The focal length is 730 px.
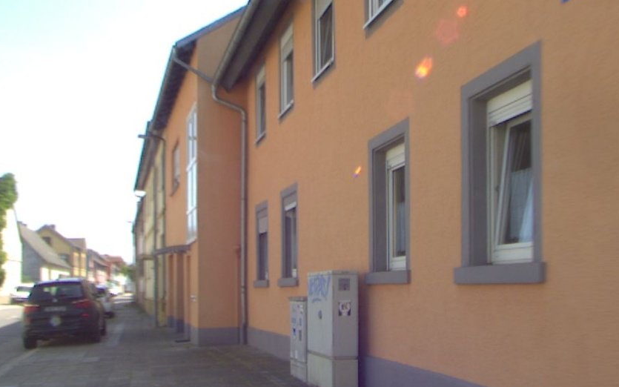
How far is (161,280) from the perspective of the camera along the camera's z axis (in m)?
27.7

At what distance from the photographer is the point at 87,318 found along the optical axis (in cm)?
1755

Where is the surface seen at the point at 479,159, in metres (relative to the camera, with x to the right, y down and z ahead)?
(1.45, -0.26, 6.36)

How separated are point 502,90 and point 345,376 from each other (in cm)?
385

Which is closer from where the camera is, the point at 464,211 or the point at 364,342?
the point at 464,211

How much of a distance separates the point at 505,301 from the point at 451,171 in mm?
1432

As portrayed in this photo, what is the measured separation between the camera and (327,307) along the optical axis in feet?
28.4

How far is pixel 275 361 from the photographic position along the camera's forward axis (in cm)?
1221

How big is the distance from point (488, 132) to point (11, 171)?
66639mm

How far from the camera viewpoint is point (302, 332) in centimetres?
961

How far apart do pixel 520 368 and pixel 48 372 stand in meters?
8.81

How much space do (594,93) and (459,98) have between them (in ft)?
6.24

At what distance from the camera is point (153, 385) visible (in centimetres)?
971

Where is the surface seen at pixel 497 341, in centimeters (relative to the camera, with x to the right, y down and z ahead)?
(148, 113, 574)

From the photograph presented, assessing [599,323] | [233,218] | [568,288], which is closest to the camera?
[599,323]

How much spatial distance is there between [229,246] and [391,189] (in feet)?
26.9

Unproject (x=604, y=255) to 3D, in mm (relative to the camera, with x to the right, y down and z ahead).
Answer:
(1830, 376, 4586)

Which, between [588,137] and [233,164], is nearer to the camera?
[588,137]

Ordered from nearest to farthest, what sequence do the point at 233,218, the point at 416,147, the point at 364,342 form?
1. the point at 416,147
2. the point at 364,342
3. the point at 233,218

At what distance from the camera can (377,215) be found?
8609 millimetres

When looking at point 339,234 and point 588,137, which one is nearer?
point 588,137

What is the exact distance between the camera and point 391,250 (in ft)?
28.2

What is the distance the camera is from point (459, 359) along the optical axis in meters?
6.32
